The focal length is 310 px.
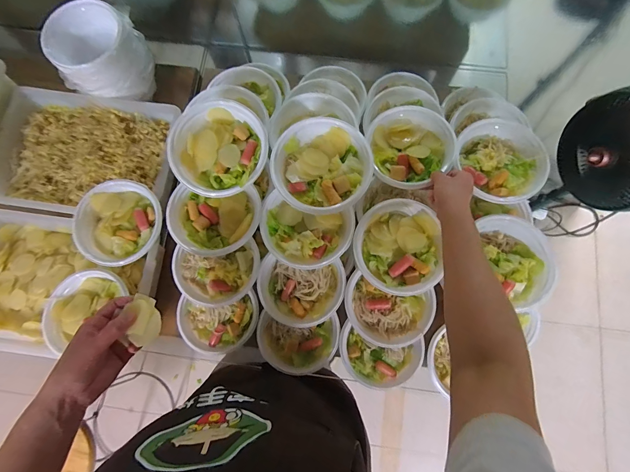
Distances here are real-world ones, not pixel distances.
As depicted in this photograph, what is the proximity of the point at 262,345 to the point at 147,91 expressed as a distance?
76.3cm

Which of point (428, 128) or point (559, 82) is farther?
point (559, 82)

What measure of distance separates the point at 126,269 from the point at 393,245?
0.591 meters

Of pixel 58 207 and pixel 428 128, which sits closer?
pixel 428 128

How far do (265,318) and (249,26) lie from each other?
867 mm

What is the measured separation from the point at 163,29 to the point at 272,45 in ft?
1.213

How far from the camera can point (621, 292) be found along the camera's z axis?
1.735 meters

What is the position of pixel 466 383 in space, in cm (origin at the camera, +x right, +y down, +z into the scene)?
(16.5, 16.0, 33.5)

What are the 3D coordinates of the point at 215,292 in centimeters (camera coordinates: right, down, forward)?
(-20.1, 11.5, 63.4)

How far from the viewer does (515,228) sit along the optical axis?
0.595m

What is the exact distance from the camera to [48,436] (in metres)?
0.333

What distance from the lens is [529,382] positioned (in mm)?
324

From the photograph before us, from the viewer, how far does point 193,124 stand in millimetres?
578

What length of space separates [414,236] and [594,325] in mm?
1689

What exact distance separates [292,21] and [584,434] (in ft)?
7.210

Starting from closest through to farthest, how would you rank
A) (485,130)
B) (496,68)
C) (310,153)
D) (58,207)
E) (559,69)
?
(310,153) → (485,130) → (58,207) → (496,68) → (559,69)

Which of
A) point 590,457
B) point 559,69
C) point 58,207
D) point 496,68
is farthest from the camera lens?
point 590,457

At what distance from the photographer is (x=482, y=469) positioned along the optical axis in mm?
232

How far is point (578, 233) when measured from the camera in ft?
5.015

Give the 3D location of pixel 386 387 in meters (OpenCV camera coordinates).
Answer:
(0.150, 0.320, 0.651)

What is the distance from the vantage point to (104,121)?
2.766 ft

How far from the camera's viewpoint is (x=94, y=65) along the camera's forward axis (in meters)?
0.725

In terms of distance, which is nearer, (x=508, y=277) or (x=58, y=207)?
(x=508, y=277)
